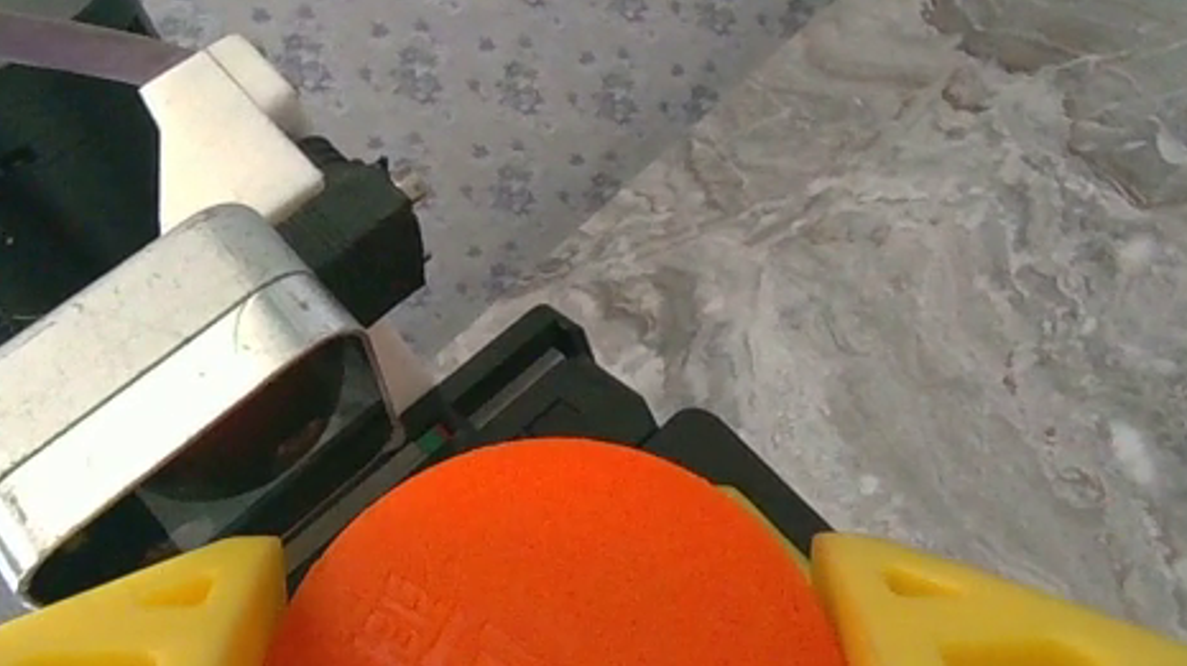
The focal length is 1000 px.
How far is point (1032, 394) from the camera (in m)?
0.46
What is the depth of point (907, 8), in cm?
73.7
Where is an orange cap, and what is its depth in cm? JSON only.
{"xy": [552, 631], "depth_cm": 7.9}
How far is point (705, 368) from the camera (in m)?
0.60
